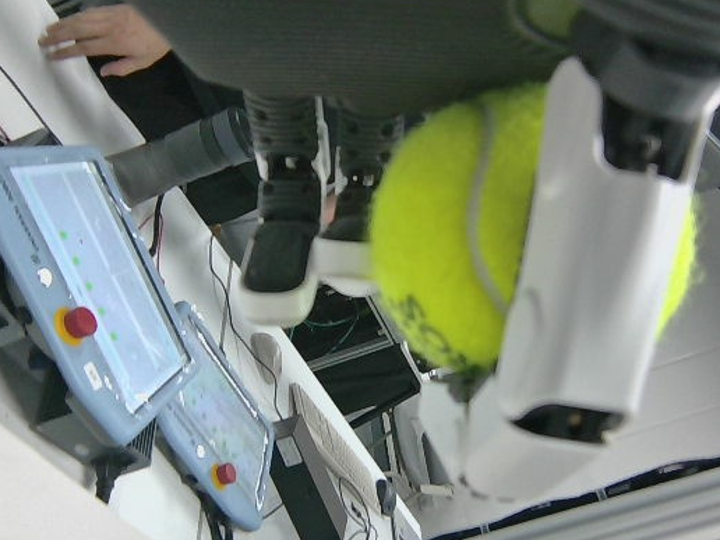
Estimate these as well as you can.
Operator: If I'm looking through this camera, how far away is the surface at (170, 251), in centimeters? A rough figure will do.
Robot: The surface at (170, 251) sits about 102 cm away.
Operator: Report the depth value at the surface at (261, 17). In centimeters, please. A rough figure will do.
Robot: The depth is 9 cm.
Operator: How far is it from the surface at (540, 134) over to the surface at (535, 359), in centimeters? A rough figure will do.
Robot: Around 3 cm.
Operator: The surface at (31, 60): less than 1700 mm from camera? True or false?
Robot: True
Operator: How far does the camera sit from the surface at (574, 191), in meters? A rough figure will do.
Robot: 0.08 m from the camera.
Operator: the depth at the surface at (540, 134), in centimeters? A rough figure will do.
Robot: 10 cm, roughly.
